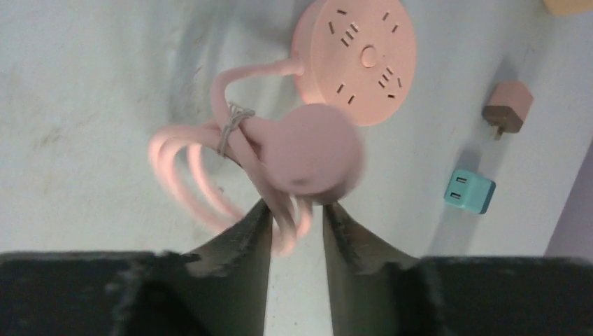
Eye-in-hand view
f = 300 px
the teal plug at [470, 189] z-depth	12.5 inches.
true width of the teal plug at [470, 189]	1.9 inches.
